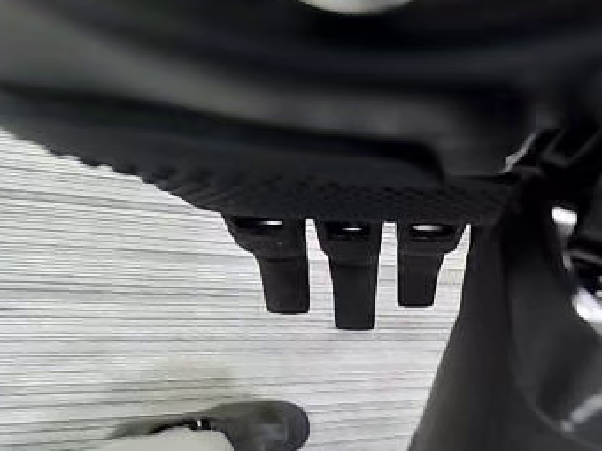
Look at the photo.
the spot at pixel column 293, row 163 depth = 70 millimetres
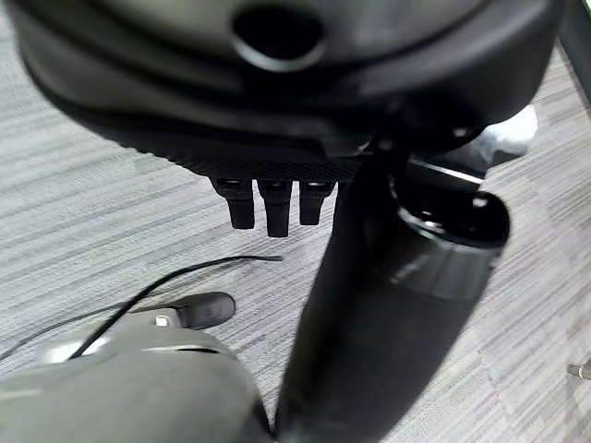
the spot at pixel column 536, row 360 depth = 774 millimetres
